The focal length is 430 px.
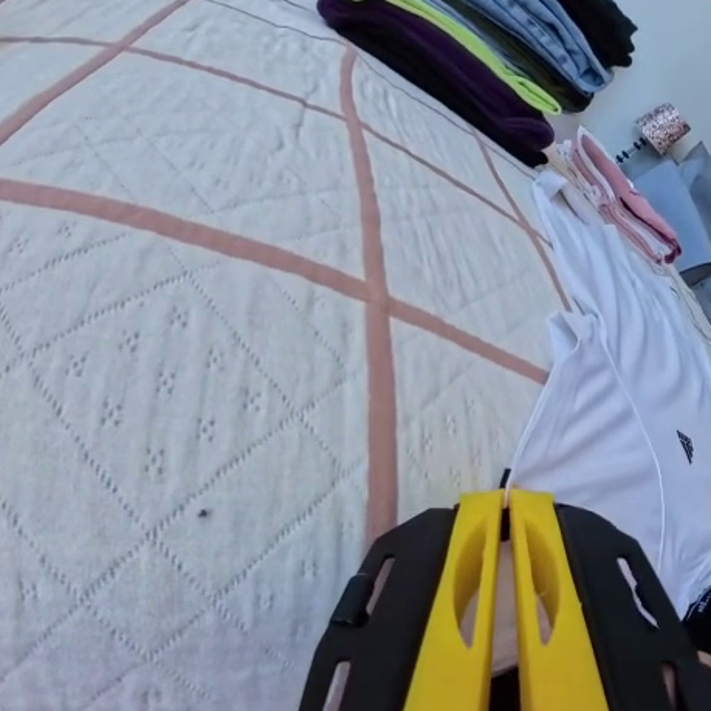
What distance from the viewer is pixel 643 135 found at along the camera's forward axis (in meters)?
2.26

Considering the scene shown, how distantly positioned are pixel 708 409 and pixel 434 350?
0.56 meters

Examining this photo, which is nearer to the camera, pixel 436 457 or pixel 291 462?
pixel 291 462

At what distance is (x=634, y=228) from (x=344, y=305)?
3.022 ft

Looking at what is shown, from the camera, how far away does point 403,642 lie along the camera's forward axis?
0.07 m

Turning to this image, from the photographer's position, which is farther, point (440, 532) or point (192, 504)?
point (192, 504)

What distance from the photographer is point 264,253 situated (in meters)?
0.20

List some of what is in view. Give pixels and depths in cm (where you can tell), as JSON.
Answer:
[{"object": "white short-sleeve shirt", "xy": [651, 408], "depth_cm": 36.0}, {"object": "quilted bed", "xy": [95, 364]}]

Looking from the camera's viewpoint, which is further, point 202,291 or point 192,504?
point 202,291

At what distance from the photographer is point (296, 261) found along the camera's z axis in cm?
20.5

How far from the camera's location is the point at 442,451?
0.19 m

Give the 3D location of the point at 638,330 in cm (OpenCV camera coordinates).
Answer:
(33.6, -5.0, 46.2)

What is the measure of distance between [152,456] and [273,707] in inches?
4.29

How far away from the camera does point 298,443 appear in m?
0.16

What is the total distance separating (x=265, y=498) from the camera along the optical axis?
144mm

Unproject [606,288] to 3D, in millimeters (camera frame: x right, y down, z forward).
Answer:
(290, -97, 473)

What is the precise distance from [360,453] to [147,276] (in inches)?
4.22

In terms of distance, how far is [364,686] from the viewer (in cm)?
6.0
